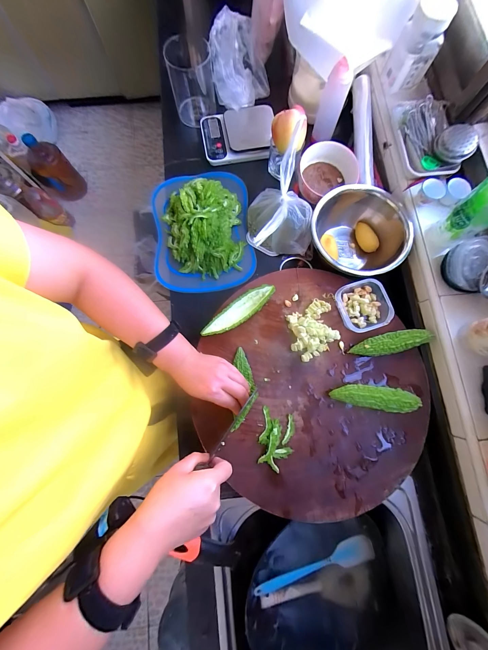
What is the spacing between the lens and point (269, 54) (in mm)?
689

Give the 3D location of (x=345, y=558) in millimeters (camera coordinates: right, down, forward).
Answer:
(224, 517, 527)

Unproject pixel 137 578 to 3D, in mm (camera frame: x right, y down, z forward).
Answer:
(-106, 253, 238)

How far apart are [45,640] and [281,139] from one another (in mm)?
810

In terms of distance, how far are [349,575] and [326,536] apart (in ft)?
0.26

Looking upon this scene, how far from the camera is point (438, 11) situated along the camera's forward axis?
473 mm

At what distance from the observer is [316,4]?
43.8 centimetres

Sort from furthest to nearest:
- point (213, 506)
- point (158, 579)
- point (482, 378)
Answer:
point (158, 579) → point (482, 378) → point (213, 506)

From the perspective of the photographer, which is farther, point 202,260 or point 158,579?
point 158,579

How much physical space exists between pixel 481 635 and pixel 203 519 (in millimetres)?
515

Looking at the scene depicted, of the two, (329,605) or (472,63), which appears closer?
(472,63)

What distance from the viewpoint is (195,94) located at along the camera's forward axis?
66.7 cm

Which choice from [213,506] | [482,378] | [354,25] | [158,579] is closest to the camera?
[213,506]

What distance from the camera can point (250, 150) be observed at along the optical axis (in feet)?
1.92

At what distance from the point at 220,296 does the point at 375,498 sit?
46.3 centimetres

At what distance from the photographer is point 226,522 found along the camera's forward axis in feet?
1.44

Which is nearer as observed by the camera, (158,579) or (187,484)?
(187,484)

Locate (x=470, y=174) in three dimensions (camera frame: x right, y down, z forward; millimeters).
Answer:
(445, -296, 469)

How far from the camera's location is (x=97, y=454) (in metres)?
0.28

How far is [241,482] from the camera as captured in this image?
15.52 inches

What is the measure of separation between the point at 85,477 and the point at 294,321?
374 millimetres

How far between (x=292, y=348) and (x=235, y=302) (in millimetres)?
138

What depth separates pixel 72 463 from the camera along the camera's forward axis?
0.817 feet
